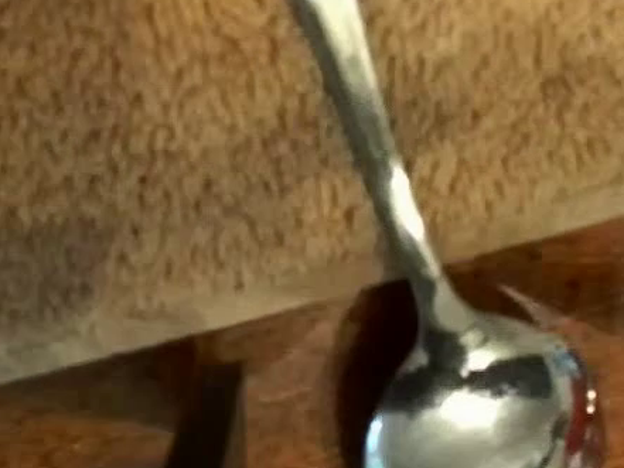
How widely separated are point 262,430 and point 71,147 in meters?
0.057

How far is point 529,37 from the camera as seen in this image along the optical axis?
158mm

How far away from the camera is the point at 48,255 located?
5.86 inches

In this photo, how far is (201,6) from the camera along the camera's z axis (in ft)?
0.469

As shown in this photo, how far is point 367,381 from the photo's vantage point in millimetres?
174

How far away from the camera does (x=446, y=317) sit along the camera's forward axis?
16.6 cm

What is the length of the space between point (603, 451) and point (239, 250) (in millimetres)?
80

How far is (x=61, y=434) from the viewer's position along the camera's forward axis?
0.533 feet

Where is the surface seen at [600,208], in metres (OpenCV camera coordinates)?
(0.048, -0.004, 0.171)

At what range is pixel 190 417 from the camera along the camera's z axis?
135 mm

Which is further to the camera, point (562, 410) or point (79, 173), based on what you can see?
point (562, 410)

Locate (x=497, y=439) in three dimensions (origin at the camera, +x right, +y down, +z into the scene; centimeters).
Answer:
(3.2, 3.5, 17.5)

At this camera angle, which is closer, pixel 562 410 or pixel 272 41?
pixel 272 41

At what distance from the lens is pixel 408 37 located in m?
0.152

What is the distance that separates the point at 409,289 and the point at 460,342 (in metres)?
0.012

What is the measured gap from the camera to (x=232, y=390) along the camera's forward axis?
144mm

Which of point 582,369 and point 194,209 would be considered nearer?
point 194,209

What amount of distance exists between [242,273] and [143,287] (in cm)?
1.5

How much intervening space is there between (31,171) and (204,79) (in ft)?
0.089

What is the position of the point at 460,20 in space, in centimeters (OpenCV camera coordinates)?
(2.2, -3.1, 15.3)

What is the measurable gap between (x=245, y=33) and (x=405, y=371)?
0.202 ft
